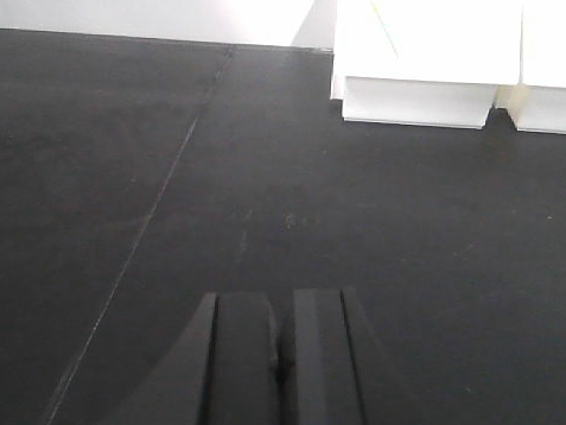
**Question:** depth from camera for point <457, 240>
A: 136 mm
B: 80 mm
C: 233 mm
D: 396 mm
**Answer:** D: 396 mm

**Question:** does the camera sit more than 100 mm from point <53, 410>
A: No
B: Yes
**Answer:** B: Yes

**Question:** Give me the depth of point <212, 162>.
A: 969 mm
B: 472 mm
**Answer:** B: 472 mm

**Question:** depth of point <189, 407>
A: 79 mm
B: 119 mm
**Answer:** A: 79 mm

**Question:** Please compute the straight-line distance between point <508, 48> and point <189, 407>.
A: 1033 mm
B: 493 mm
C: 236 mm
**Answer:** B: 493 mm

**Question:** Please report the distance between the lens and point <309, 169>.
A: 467 mm
B: 315 mm
C: 692 mm
**Answer:** A: 467 mm

**Question:** ok so point <158, 347> and point <508, 48>, which one is further away from the camera in this shot
A: point <158, 347>
B: point <508, 48>
**Answer:** B: point <508, 48>

